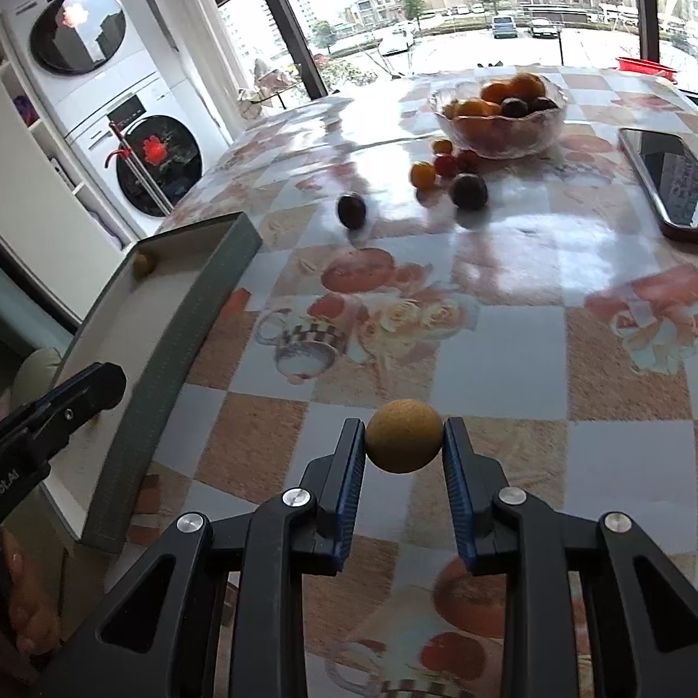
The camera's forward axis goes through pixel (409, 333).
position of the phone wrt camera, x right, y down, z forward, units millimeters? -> 216, -118, 193
